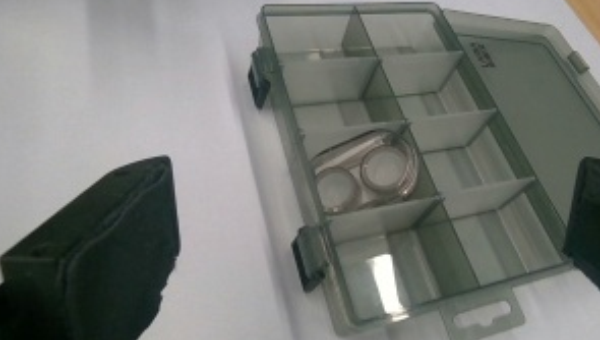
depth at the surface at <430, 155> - 29 centimetres
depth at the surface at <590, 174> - 8 centimetres
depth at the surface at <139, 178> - 8 centimetres
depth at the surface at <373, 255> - 25 centimetres
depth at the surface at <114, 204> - 7 centimetres
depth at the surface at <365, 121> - 29 centimetres
